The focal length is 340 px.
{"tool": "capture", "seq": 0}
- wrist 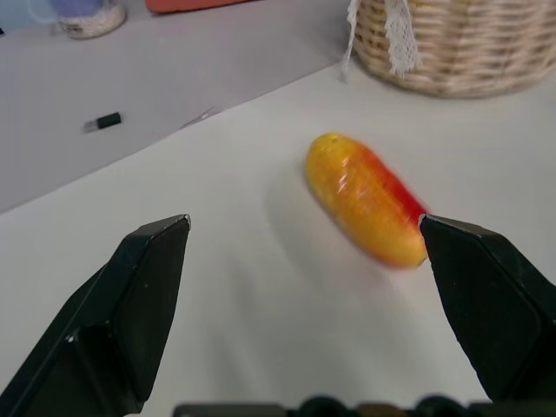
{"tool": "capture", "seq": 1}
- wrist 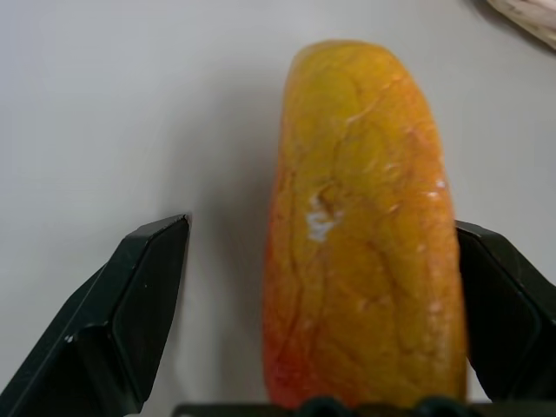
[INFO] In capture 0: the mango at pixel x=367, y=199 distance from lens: 19.4cm
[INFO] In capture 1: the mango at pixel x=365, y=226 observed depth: 6.2cm
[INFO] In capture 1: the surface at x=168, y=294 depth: 8.2cm
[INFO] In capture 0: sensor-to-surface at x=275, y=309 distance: 20.1cm
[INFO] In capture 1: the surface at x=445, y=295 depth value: 6.3cm
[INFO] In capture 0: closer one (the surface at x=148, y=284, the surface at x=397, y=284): The surface at x=148, y=284
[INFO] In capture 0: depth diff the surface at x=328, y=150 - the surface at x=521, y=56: -3.6cm
